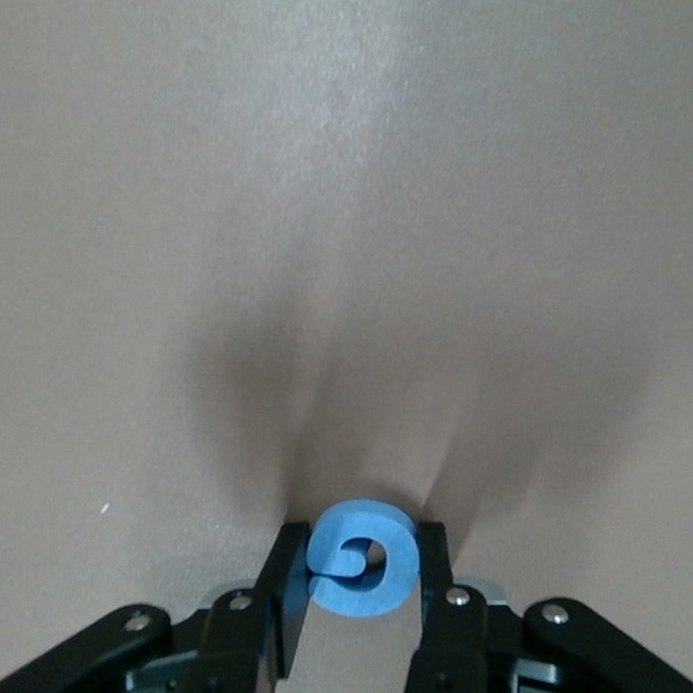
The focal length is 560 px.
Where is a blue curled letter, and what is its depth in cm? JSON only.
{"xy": [345, 588], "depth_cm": 14.6}
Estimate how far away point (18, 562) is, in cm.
15.6
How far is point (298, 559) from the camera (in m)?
0.14
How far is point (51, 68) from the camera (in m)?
0.14
